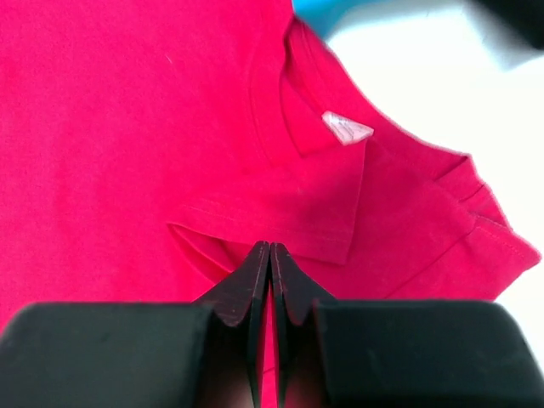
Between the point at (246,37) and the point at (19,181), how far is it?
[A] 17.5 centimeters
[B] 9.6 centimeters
A
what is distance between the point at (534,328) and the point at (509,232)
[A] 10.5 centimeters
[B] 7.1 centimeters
B
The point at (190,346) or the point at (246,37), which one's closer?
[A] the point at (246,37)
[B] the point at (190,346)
B
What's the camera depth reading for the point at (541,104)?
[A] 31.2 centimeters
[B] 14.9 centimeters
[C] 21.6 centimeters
C
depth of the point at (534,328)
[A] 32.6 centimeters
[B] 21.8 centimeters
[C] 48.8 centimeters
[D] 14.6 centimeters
B
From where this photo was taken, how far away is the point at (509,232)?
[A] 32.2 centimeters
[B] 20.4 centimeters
B
